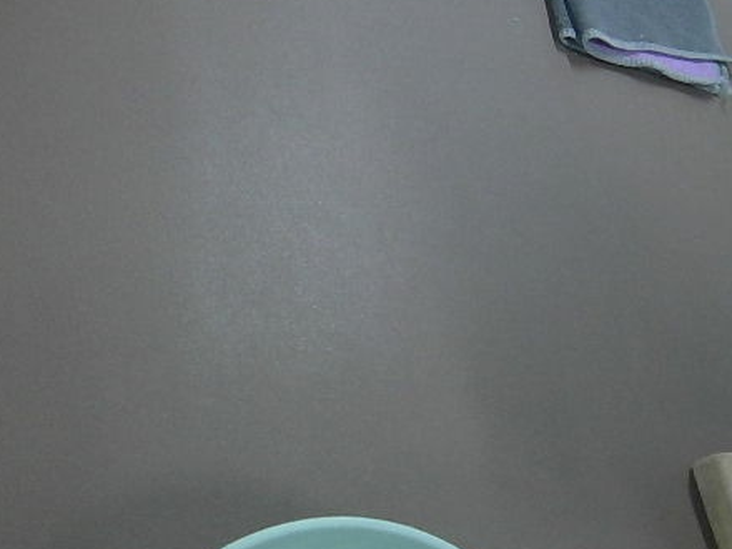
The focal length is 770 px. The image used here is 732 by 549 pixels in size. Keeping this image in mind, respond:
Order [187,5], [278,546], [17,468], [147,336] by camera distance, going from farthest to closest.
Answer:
[187,5] > [147,336] > [17,468] > [278,546]

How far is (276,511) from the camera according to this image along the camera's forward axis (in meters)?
0.25

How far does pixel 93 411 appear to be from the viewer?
250mm

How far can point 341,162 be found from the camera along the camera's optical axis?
13.38 inches

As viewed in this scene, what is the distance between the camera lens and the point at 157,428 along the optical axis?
25.5cm

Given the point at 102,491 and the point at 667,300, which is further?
the point at 667,300

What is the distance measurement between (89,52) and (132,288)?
110 mm

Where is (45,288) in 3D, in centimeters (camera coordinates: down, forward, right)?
(0.5, 26.6, -10.8)

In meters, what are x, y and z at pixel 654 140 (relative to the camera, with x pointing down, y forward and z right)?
(-0.074, 0.428, 0.160)

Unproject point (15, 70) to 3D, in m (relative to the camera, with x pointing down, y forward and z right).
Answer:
(-0.079, 0.305, -0.135)

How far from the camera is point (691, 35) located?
480 millimetres

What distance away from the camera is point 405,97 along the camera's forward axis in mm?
374

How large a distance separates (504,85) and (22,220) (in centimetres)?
24.5

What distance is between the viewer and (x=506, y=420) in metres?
0.30

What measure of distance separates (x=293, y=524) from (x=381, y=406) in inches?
3.75

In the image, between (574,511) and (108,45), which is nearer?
(574,511)

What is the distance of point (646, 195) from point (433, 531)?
8.79 inches

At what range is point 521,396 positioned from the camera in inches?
12.23

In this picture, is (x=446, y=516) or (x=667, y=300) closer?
(x=446, y=516)

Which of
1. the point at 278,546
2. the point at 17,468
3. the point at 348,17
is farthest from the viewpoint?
the point at 348,17

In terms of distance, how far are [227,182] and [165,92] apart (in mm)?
48

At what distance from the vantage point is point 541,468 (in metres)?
0.30

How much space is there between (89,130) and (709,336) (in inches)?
11.47
